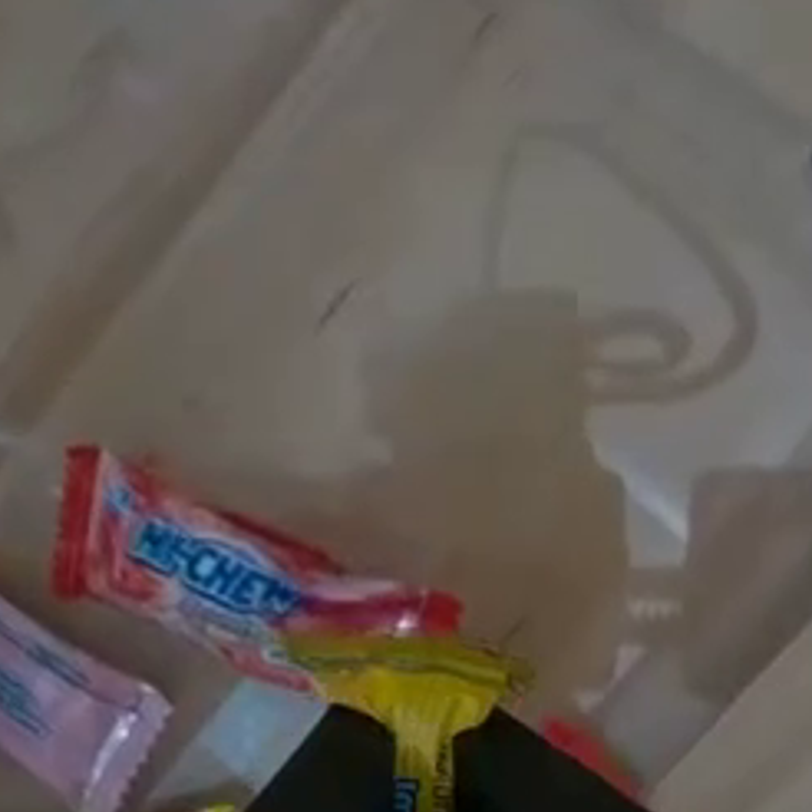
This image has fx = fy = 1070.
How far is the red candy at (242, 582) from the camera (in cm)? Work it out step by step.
Physical span ≈ 2.0 cm
Endpoints: (215, 649), (266, 527)
Span in pixels = √((266 - 215)² + (649 - 527)²) = 132 px
Depth = focal length · physical span / span in pixels = 1070 · 2.0 / 132 = 16.2 cm
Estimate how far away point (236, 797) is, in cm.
17.6
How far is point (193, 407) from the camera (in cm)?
16.9
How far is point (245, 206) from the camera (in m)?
0.162
